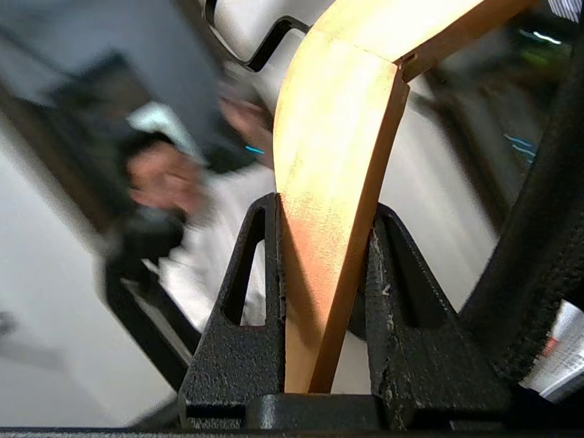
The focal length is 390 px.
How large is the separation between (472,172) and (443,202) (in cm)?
15.9

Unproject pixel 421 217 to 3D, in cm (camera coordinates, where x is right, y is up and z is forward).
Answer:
(50.6, 0.5, 154.3)

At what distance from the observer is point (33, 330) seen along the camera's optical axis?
120.5 cm

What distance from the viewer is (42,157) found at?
4.071 ft

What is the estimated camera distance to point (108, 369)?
1.30 metres

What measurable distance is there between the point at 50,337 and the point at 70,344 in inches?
2.53

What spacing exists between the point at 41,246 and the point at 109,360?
436mm

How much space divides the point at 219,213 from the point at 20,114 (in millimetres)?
717

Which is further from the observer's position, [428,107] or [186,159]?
[428,107]

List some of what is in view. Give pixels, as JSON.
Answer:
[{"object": "wooden hanger", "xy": [334, 183]}]

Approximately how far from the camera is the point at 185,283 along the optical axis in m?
1.02

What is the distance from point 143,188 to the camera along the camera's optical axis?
104.1 cm

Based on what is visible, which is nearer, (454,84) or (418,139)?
(454,84)

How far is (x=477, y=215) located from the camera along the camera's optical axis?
1.55 metres

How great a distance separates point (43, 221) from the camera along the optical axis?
119.0cm

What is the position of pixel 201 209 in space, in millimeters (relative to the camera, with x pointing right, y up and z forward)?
(-259, 26, 1114)

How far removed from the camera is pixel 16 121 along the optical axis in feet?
3.95
